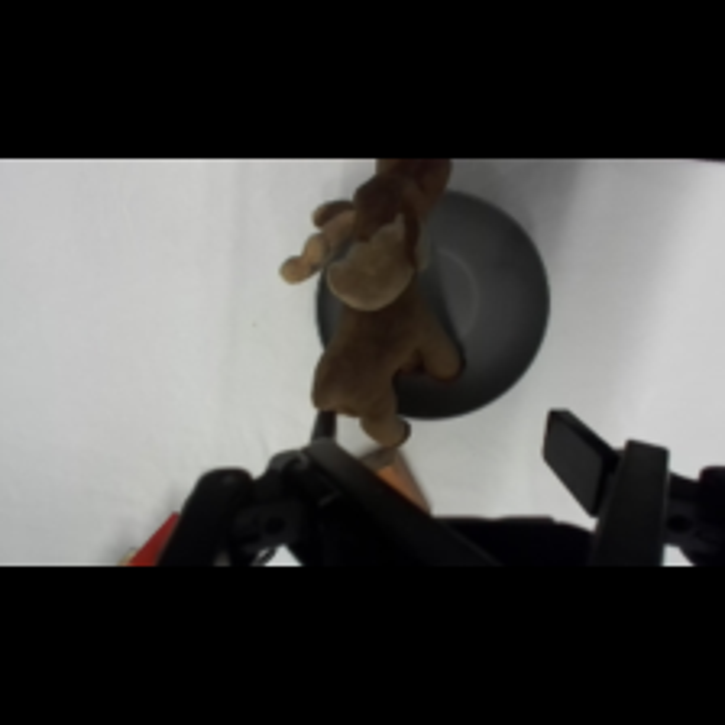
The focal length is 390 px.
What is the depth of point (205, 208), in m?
0.346
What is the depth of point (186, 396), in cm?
38.9
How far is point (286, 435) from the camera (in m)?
0.390
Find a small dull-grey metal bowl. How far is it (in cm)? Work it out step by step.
Location: (483, 276)
Endpoints: (460, 413), (499, 213)
Span in pixels = sqrt((499 - 460)^2 + (413 - 213)^2) = 204 px
Physical span: about 15.6 cm
Distance from the camera = focal length * physical span / span in pixels = 390 * 15.6 / 204 = 29.8 cm
